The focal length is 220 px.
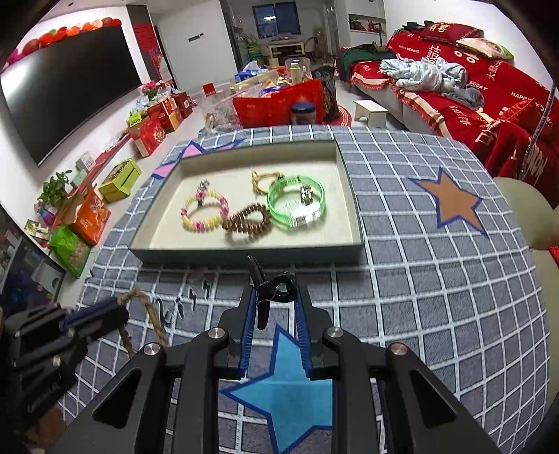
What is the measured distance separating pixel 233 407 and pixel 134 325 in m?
0.16

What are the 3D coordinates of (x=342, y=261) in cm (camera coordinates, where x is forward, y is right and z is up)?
(21.9, 7.3, -2.4)

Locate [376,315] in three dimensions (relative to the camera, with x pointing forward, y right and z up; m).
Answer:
(0.183, 0.100, -0.075)

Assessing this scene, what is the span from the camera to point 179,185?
14.47 inches

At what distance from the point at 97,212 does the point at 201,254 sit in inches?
62.85

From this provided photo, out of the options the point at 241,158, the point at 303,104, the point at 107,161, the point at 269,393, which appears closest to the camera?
the point at 269,393

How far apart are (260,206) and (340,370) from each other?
0.23 m

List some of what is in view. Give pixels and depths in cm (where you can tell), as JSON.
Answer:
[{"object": "television", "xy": [63, 83]}, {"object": "black hair clip", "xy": [275, 290], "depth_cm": 12.1}, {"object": "red sofa", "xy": [489, 104]}, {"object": "green bangle", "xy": [297, 200]}, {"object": "brown coil hair tie", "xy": [248, 219]}, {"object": "grey checked cloth", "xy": [419, 262], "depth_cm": 20.5}]

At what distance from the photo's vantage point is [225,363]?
67 millimetres

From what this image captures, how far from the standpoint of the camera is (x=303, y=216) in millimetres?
264

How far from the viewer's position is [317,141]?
32.5 cm

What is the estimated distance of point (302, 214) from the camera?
26.6cm

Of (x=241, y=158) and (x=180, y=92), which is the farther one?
(x=180, y=92)

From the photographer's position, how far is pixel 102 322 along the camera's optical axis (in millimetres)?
103

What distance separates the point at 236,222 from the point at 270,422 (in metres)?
0.23

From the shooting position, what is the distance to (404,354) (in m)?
0.06

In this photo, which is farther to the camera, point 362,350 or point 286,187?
point 286,187

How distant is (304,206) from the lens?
0.28 meters
